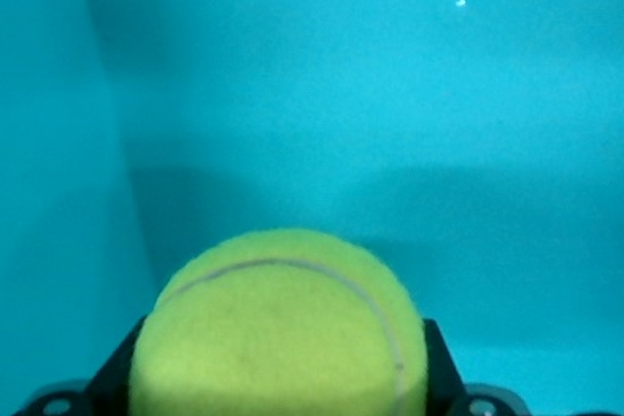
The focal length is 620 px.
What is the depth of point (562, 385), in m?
0.223
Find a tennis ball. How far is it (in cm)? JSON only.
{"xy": [277, 388], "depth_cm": 10.7}
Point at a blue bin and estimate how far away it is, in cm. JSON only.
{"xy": [478, 10], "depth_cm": 17.9}
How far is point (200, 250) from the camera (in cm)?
21.7
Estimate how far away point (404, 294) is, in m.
0.129
